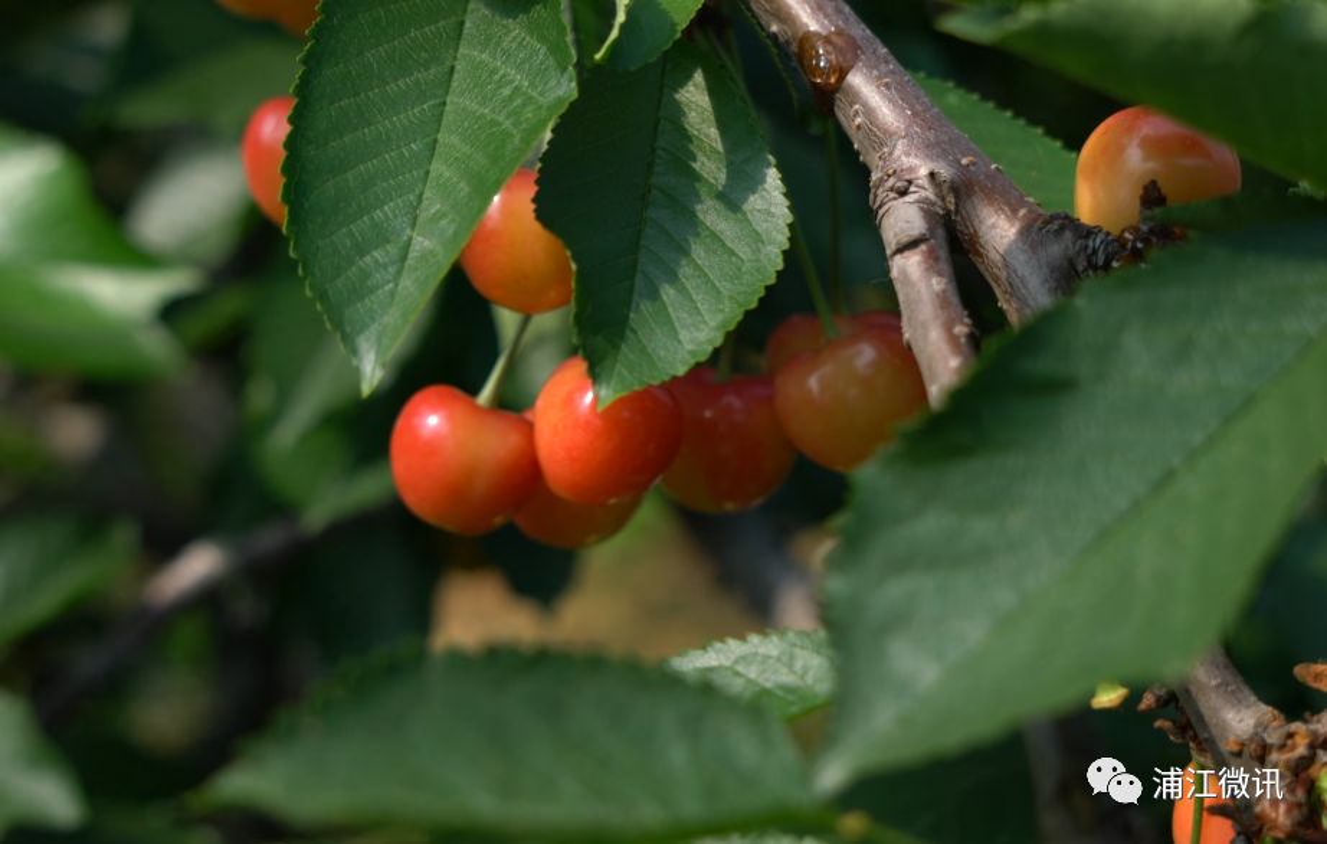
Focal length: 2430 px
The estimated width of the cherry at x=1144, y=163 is 0.022 meters.
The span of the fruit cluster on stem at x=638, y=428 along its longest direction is 0.080 meters.
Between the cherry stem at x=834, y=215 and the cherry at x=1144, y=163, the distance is 0.072 meters.
